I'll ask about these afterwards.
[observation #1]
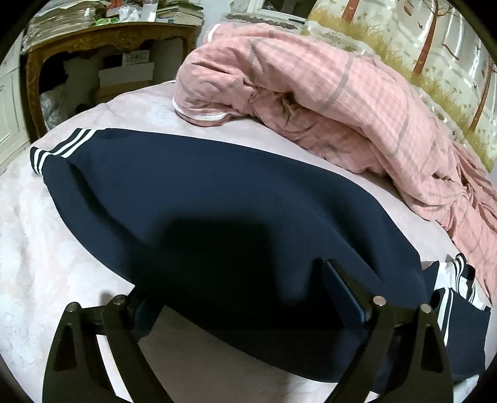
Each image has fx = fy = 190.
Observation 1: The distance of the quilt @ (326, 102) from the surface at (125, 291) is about 26 centimetres.
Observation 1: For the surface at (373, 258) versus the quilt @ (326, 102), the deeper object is the quilt @ (326, 102).
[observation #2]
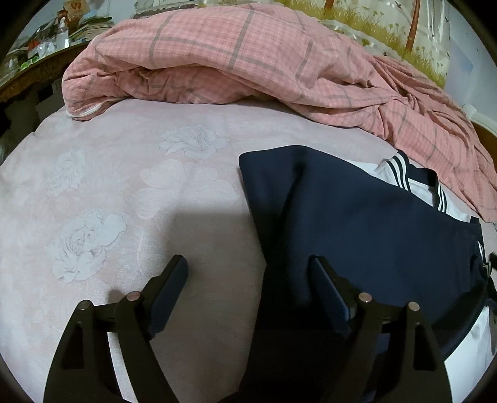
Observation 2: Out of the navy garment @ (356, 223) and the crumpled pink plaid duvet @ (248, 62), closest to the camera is the navy garment.
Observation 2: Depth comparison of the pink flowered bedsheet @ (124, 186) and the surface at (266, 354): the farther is the pink flowered bedsheet @ (124, 186).
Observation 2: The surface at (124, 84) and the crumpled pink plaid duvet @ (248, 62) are 22 centimetres apart.
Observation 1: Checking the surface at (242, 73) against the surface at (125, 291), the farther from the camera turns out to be the surface at (242, 73).
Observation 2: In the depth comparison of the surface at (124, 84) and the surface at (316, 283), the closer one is the surface at (316, 283).
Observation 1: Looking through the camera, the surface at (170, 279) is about 10 centimetres away.
